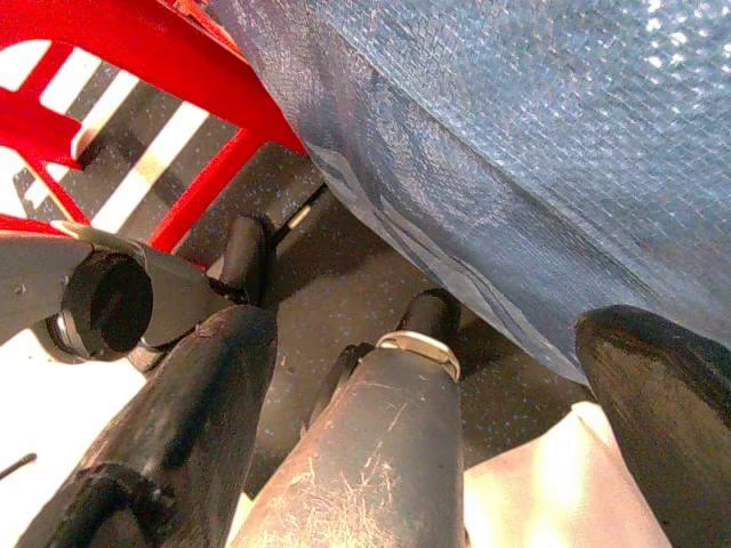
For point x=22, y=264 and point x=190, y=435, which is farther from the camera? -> point x=22, y=264
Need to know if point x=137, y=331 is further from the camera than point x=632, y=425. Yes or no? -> yes
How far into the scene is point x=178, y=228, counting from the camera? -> 625 millimeters
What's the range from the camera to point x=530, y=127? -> 107 millimeters
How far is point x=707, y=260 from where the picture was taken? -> 100 millimeters
